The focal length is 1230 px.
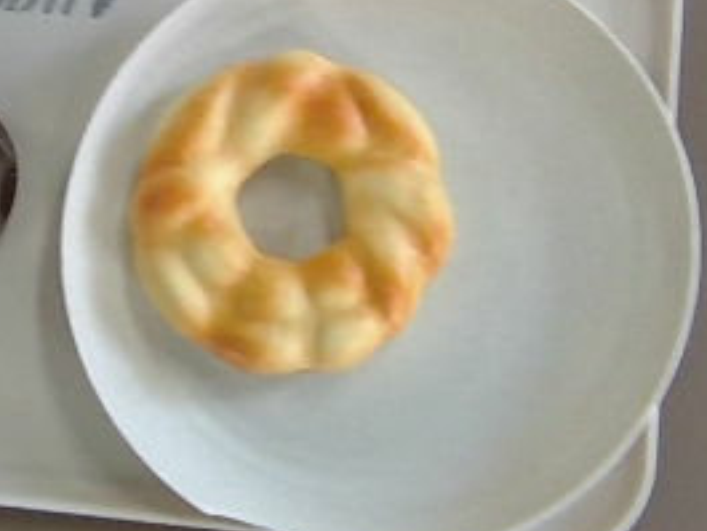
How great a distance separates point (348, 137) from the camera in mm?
395

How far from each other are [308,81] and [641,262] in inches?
4.82

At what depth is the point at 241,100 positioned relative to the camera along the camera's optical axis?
0.393m

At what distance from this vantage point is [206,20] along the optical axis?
40.2cm

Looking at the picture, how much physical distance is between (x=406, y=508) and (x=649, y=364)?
8.9cm

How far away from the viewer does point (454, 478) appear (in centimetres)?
41.3

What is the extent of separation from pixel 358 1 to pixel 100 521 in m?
0.195

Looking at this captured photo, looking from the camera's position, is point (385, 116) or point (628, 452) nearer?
point (385, 116)

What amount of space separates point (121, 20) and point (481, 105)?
0.128 meters

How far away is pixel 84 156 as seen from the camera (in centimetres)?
39.5

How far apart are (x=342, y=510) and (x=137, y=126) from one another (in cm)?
14.1

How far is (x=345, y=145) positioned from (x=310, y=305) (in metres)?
0.052

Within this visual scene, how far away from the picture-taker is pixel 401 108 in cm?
39.6

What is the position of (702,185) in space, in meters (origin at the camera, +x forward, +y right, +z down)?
(0.432, 0.117, -0.028)

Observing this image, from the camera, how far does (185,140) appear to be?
0.392m

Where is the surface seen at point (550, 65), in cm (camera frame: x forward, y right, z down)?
(41.3, 6.5, -6.6)

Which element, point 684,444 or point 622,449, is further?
point 684,444

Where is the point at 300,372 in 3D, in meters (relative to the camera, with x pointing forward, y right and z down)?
(0.416, -0.018, 0.035)

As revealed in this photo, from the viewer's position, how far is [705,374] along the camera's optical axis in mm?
430

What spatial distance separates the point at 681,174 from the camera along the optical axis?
0.403 meters
